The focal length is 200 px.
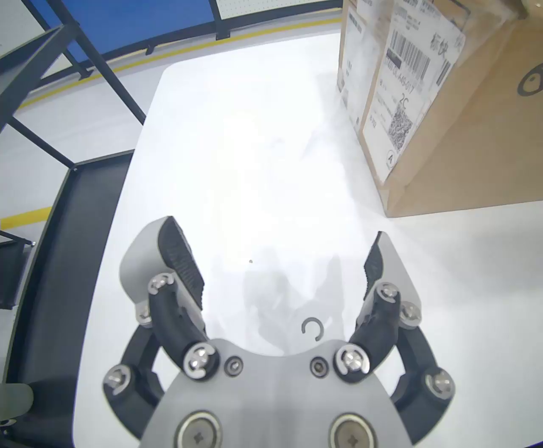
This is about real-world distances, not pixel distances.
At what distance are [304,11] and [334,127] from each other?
2280 millimetres

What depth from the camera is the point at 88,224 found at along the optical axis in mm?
540

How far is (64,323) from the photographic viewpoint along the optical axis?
0.42 metres

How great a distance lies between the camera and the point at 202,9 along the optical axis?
1681 mm

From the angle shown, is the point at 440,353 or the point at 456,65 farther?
the point at 440,353

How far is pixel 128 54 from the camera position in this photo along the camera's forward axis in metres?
1.91

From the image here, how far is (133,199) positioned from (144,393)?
9.85 inches

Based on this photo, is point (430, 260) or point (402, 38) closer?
point (402, 38)

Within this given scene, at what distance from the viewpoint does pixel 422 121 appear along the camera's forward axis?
0.13 m

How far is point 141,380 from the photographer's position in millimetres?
67

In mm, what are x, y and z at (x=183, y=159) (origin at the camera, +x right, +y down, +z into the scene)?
(-126, -88, 271)

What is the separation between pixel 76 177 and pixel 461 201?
962mm

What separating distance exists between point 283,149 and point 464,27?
190 mm

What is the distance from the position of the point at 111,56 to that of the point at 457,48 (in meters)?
2.97

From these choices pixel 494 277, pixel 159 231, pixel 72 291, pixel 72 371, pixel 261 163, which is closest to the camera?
pixel 159 231

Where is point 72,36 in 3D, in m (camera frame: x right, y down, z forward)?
(-0.398, -0.365, 0.340)

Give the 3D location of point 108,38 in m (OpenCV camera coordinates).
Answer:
(-1.591, -1.752, 1.723)

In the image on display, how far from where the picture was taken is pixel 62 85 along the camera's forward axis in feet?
6.21

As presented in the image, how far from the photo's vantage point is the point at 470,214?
0.18 m

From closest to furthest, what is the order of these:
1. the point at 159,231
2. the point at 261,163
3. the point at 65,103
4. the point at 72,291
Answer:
the point at 159,231 → the point at 261,163 → the point at 72,291 → the point at 65,103

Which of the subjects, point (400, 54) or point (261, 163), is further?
point (261, 163)

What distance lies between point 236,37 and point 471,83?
8.035 feet

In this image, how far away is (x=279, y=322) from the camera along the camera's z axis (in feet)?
0.56
